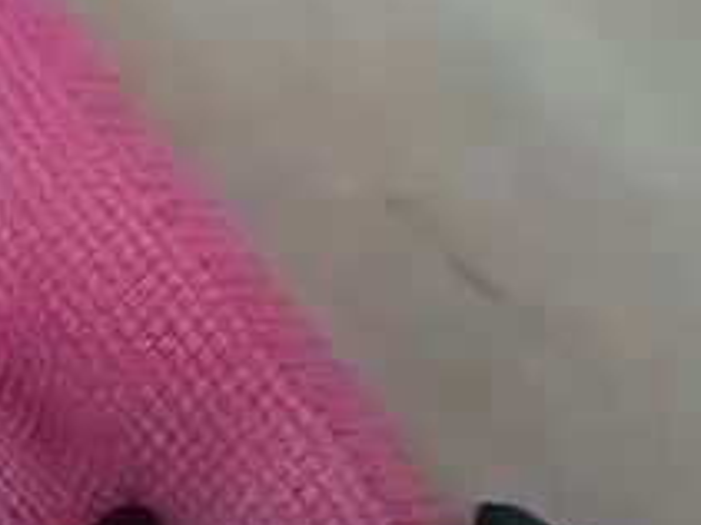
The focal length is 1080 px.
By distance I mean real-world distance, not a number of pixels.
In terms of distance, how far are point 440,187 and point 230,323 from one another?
2.9 centimetres

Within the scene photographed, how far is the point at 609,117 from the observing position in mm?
124

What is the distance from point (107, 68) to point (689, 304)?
6.8 cm

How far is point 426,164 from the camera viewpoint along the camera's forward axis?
122 mm

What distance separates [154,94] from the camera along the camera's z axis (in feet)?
0.398

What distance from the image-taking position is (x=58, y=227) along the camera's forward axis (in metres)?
0.109

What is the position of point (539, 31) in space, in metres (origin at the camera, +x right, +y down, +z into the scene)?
(0.020, -0.025, 0.127)

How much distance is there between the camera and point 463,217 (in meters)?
0.121

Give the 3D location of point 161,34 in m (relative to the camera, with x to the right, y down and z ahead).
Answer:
(-0.022, -0.025, 0.123)

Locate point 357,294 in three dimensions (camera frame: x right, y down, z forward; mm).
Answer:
(0, 4, 118)

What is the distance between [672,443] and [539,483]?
0.014m

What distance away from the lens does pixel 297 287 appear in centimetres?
11.7

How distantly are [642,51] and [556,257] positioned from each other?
0.026m

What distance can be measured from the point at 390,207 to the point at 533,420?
28mm

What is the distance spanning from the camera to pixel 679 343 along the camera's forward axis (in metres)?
0.118

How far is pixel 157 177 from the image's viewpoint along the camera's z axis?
112mm

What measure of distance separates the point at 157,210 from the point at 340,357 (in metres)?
0.025

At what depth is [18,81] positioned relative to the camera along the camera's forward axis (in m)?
0.113
